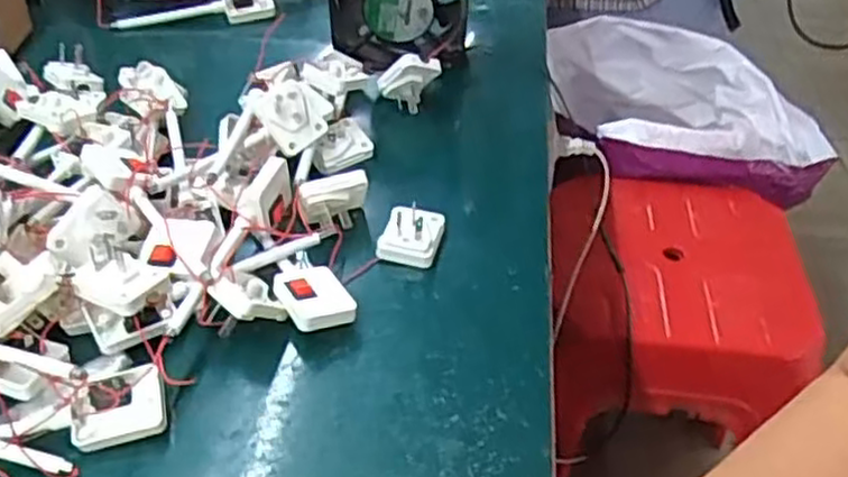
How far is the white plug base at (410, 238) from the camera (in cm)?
54.8
